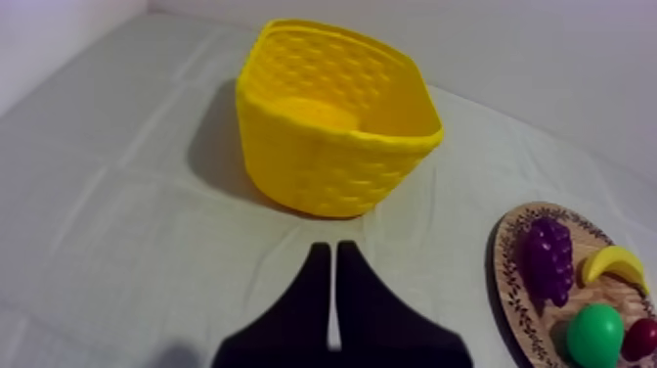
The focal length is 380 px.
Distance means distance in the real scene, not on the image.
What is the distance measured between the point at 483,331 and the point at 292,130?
257 mm

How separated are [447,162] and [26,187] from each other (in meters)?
0.53

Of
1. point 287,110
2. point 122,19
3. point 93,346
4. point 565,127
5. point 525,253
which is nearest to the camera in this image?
point 93,346

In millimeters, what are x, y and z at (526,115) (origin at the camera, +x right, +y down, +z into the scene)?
(418, -150, 710)

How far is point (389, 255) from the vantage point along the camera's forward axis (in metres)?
0.37

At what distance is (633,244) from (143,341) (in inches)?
28.96

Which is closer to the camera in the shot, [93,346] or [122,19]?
[93,346]

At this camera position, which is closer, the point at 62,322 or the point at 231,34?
the point at 62,322

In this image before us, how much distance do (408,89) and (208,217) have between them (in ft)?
0.89

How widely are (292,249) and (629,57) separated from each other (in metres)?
0.77

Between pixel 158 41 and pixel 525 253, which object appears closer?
pixel 525 253

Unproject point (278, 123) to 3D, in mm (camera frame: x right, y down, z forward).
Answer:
(-40, -50, 297)

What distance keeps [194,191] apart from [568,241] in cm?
42.0

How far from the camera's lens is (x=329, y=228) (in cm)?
37.8

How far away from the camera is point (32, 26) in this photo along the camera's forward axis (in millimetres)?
356

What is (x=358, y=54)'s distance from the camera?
1.547ft

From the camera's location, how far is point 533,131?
2.317ft

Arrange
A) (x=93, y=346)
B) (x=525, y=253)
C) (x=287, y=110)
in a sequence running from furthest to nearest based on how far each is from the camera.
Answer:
(x=287, y=110), (x=525, y=253), (x=93, y=346)

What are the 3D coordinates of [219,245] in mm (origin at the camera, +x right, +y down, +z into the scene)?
(-97, 52, 326)

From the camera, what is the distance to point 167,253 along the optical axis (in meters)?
0.30

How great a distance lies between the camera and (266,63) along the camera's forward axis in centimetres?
43.4

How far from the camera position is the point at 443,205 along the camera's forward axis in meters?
0.45

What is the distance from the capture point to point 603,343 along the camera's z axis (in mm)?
281
